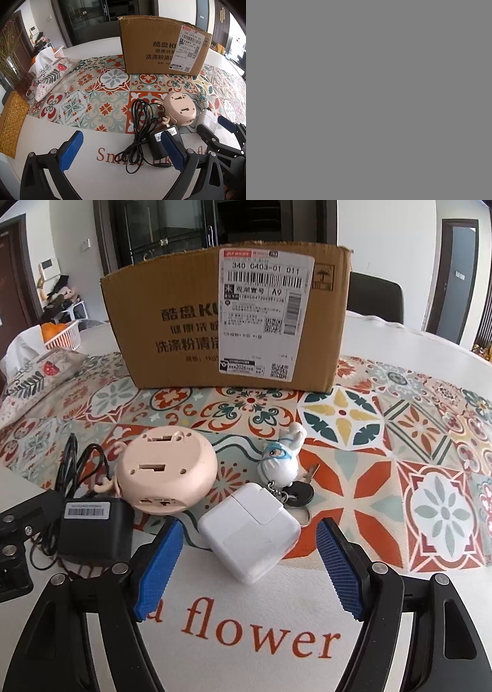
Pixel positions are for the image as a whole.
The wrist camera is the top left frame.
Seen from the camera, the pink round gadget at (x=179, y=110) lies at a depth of 13.4 cm.
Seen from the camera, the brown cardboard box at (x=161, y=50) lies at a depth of 17.8 cm.
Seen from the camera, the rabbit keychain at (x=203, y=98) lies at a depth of 15.2 cm.
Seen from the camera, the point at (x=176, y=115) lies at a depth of 13.3 cm.
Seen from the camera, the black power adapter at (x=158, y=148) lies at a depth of 11.5 cm.
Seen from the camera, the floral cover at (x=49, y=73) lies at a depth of 24.5 cm.
